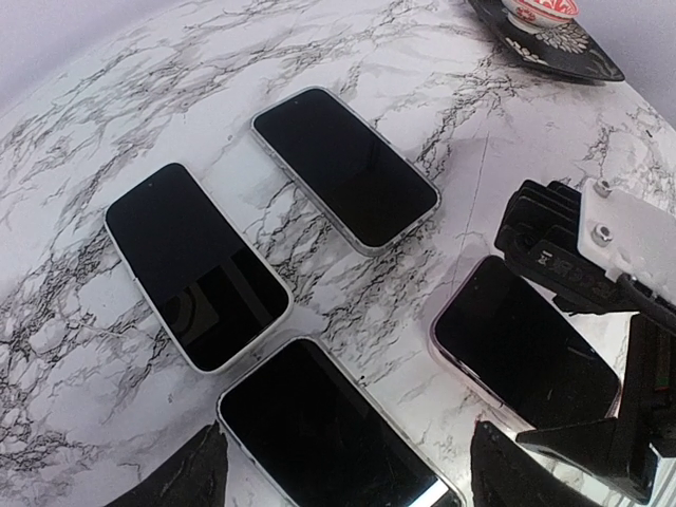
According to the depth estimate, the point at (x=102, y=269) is 218 millimetres from the camera.
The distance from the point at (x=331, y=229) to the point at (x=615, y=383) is 233 millimetres.
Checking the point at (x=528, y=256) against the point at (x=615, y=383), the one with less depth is the point at (x=528, y=256).
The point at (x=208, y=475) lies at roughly 79 millimetres from the camera.
